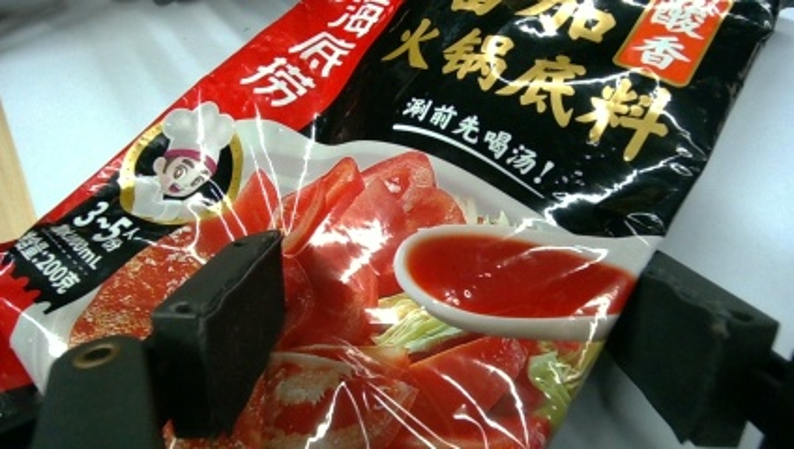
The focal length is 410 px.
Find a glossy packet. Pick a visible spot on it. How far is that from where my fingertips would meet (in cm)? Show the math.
Where the fingertips would meet: pixel (428, 248), depth: about 11.2 cm
Glossy packet: pixel (465, 141), depth: about 10.3 cm
Ahead = object depth - fingertip depth = 10.3 - 11.2 = -0.9 cm
Right of the fingertips: about 0.9 cm
Down from the fingertips: about -2.8 cm
Distance = sqrt(ahead^2 + right^2 + down^2) = sqrt((-0.9)^2 + 0.9^2 + (-2.8)^2) = 3.1 cm
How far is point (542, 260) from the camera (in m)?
0.084
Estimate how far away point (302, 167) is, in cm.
9.8
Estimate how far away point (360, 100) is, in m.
0.122
